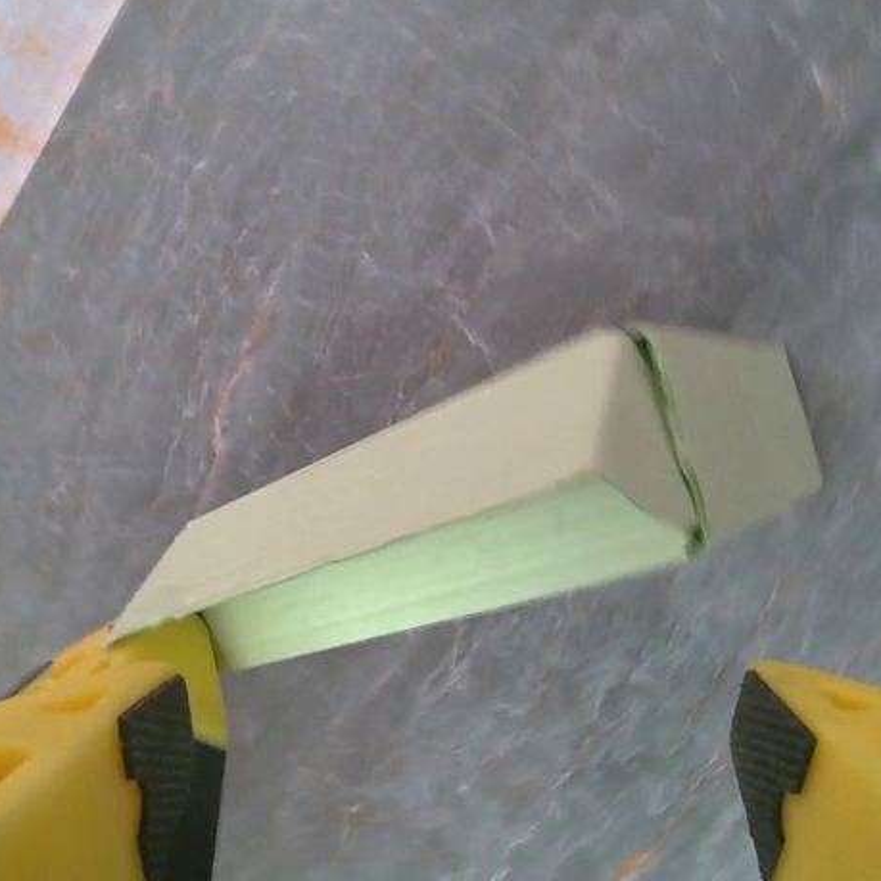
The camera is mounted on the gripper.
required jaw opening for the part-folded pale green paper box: 4.4 cm
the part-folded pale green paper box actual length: 18.9 cm
